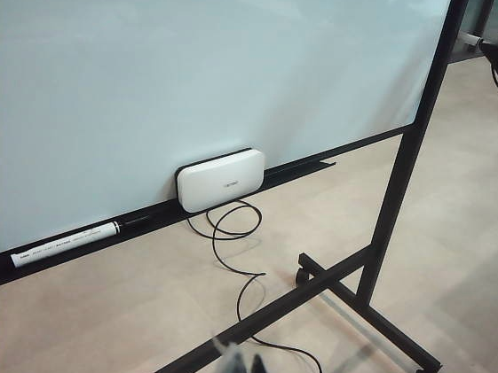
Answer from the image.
Relative to my fingers, the eraser at x=221, y=177 is on my left.
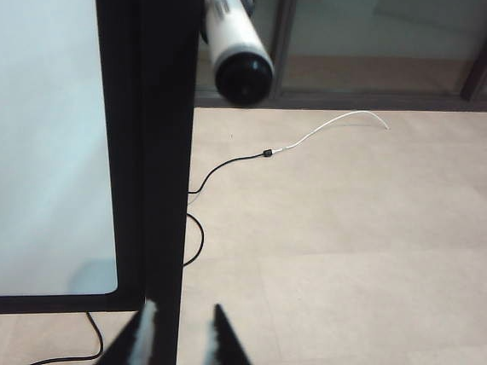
Relative to my fingers, the whiteboard at x=17, y=126 is on my left.
